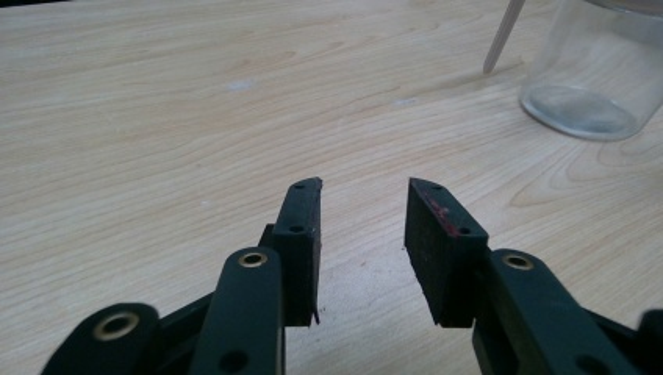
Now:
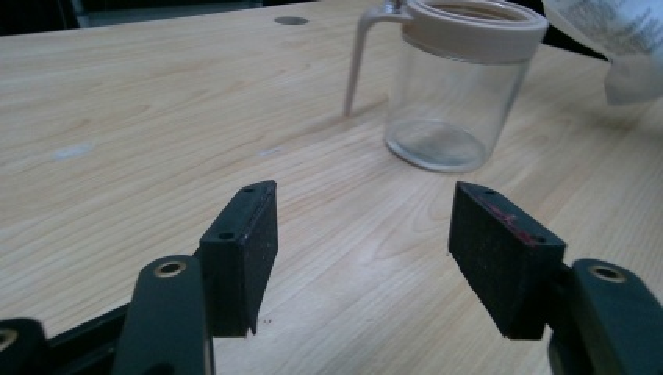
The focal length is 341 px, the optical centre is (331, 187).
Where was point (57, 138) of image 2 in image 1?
[226, 73]
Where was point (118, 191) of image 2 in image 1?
[279, 120]
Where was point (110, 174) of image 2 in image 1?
[271, 106]
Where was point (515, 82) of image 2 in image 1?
out of view
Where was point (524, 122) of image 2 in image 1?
out of view
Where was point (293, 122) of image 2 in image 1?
[426, 77]
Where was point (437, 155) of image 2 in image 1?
[581, 119]
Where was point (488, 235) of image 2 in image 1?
on the gripper
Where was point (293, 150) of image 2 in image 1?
[427, 102]
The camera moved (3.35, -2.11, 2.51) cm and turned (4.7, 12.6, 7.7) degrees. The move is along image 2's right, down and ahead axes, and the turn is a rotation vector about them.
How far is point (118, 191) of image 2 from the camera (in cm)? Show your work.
Match in image 1: (279, 120)
Lens distortion: small
With the camera's turn undone = (279, 120) rotated by (-4.7, -12.6, -7.7) degrees = (192, 159)
Disparity in x = 192 - 118 = 74 px
Pixels from centre = 192 - 331 = -139 px
Depth = (focal length * move right - pixels from centre * move ahead) / disparity = (341 * 3.35 - (-139) * 2.51) / 74 = (1142.35 - (-348.89)) / 74 = 1491.24 / 74 = 20.2 cm
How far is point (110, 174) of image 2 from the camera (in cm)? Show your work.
Match in image 1: (271, 106)
Lens distortion: small
With the camera's turn undone = (271, 106) rotated by (-4.7, -12.6, -7.7) degrees = (182, 145)
Disparity in x = 182 - 110 = 72 px
Pixels from centre = 182 - 331 = -149 px
Depth = (focal length * move right - pixels from centre * move ahead) / disparity = (341 * 3.35 - (-149) * 2.51) / 72 = (1142.35 - (-373.99)) / 72 = 1516.34 / 72 = 21.1 cm
